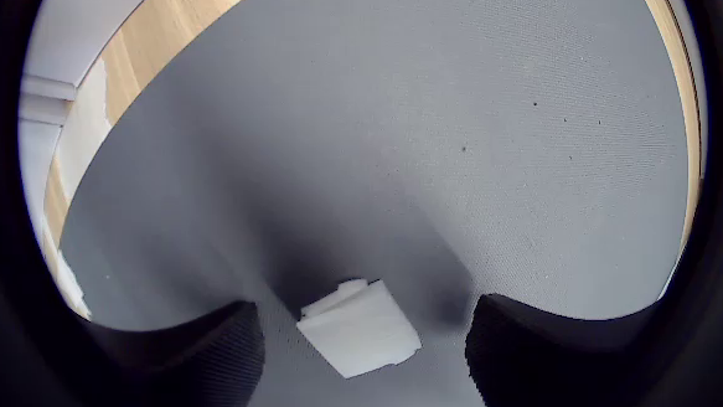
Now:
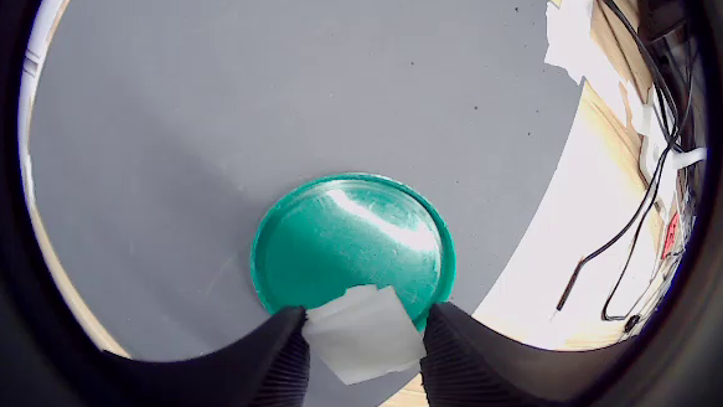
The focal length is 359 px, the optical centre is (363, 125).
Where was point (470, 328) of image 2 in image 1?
on the gripper
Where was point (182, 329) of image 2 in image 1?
out of view
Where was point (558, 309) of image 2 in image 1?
out of view
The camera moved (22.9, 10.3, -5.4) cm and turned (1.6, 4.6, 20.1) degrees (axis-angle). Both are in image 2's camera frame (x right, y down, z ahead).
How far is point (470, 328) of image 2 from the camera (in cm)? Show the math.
In image 1: it moves with the camera, so can't triangulate
Depth by eye ~ 5.9 cm
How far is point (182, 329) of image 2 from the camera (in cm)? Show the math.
In image 1: out of view, so can't triangulate
Depth by eye ~ 12.3 cm
